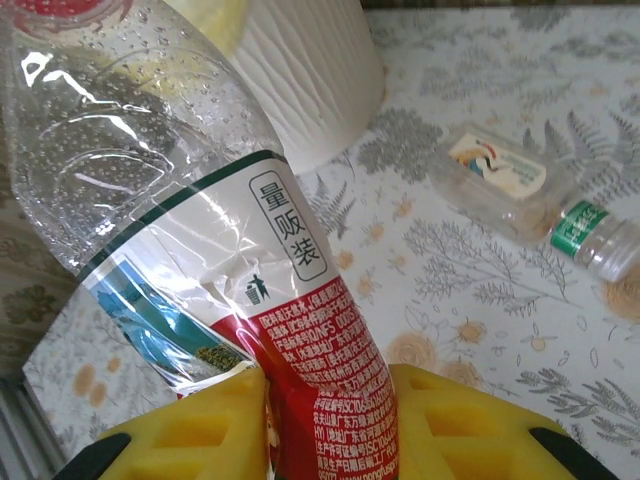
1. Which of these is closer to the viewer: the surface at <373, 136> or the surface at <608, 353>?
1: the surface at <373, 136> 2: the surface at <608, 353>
2
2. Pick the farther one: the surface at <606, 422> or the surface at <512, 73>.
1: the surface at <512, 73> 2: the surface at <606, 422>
1
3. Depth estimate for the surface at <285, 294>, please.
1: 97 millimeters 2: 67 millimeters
2
